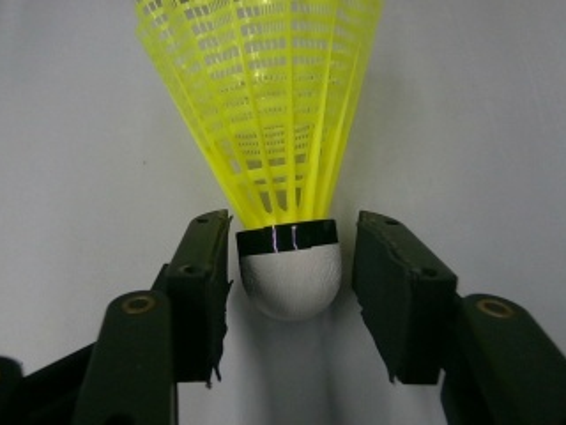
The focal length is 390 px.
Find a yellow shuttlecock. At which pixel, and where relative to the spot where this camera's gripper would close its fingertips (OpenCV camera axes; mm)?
[278,133], offset (-1, -23, -30)

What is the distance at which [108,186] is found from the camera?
0.417 feet

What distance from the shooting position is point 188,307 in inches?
2.60

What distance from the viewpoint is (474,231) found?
0.12 metres

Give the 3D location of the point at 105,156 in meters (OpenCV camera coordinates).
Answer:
(-0.063, -0.020, 0.131)

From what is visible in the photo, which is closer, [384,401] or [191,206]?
[384,401]

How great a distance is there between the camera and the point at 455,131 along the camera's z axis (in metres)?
0.13

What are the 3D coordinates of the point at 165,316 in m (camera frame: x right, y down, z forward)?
(-0.018, 0.016, 0.058)

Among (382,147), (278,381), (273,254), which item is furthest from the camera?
(382,147)

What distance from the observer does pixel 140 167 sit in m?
0.13

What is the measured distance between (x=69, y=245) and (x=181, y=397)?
6.1 cm

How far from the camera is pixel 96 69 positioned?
144mm

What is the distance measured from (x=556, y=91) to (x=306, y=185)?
9.8 centimetres

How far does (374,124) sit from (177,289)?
0.09m

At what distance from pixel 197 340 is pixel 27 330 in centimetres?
8.0

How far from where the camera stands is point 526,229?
4.51 inches

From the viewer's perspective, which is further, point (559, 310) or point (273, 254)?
point (559, 310)

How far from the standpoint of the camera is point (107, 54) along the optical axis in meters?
0.15
